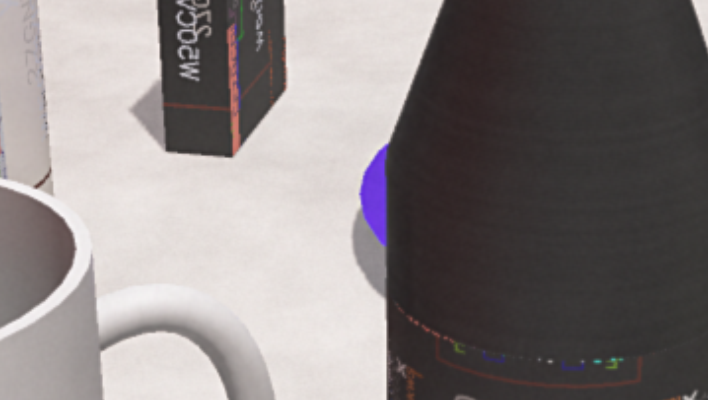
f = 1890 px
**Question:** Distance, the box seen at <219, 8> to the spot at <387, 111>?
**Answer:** ~93 mm.

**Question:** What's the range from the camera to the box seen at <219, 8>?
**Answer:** ~659 mm.

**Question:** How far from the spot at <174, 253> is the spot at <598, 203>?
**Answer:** ~329 mm.

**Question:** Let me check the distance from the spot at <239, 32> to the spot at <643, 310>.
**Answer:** ~389 mm.

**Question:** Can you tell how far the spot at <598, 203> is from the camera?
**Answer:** ~296 mm.

